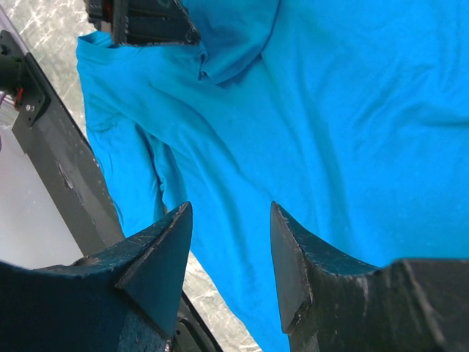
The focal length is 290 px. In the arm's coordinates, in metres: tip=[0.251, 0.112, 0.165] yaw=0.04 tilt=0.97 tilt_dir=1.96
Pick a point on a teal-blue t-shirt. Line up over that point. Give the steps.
Teal-blue t-shirt: pixel (325, 109)
Going straight down, the gripper lands at: (306, 194)
Error right in the picture: about 0.018 m
Error up in the picture: about 0.082 m
Picture right, in the arm's axes = (cos(yaw), sin(yaw)) = (cos(0.04), sin(0.04)) = (0.999, 0.040)
Picture up, in the arm's axes = (-sin(yaw), cos(yaw)) = (-0.040, 0.999)
Move = error right * picture right + error up * picture up = 0.018 * (0.999, 0.040) + 0.082 * (-0.040, 0.999) = (0.015, 0.083) m
New position = tip + move = (0.251, 0.112) + (0.015, 0.083) = (0.266, 0.195) m
Distance to move = sqrt(0.015^2 + 0.083^2) = 0.084 m
Lined up to begin with (within 0.02 m)? 0.084 >= 0.02, so no
